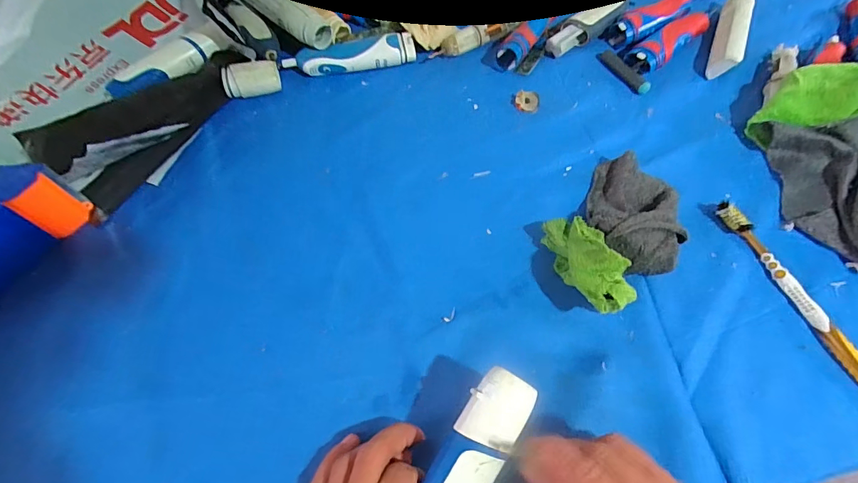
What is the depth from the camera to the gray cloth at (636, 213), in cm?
37.7
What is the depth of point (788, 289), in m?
0.341
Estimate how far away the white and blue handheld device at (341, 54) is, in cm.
47.3
